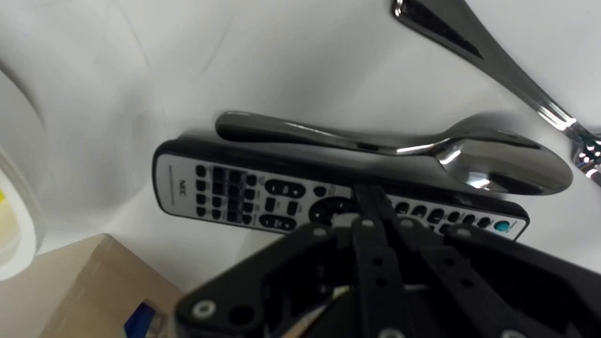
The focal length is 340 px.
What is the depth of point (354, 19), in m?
0.141
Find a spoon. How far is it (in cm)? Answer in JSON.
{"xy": [499, 162], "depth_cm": 17.1}
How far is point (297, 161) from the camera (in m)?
0.176
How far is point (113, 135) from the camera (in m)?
0.184
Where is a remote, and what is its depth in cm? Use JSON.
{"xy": [226, 184], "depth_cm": 17.2}
